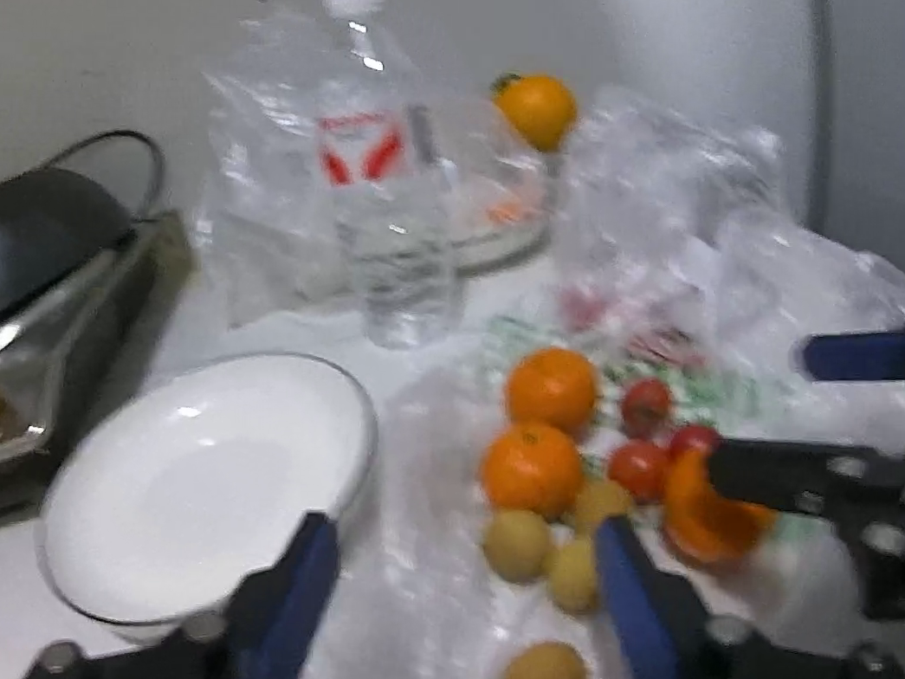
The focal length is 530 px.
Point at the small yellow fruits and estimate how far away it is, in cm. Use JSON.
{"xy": [517, 544], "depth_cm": 17.5}
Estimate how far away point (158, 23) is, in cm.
42.2
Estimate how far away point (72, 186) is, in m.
0.37
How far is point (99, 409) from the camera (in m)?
0.33
